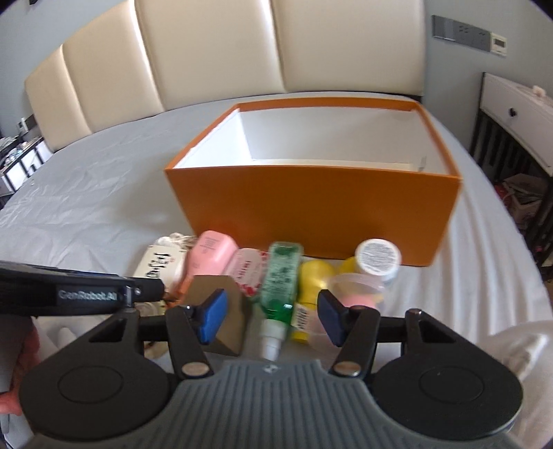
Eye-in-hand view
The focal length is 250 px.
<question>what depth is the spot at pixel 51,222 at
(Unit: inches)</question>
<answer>18.4 in</answer>
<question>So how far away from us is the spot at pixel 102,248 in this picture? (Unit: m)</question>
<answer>0.367 m</answer>
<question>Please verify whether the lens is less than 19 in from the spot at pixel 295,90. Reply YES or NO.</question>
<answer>NO</answer>
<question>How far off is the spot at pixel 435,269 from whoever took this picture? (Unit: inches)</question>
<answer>9.7 in</answer>
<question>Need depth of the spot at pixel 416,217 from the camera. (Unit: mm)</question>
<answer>208 mm</answer>
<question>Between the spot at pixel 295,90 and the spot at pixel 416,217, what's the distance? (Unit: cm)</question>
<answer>69.7 cm</answer>
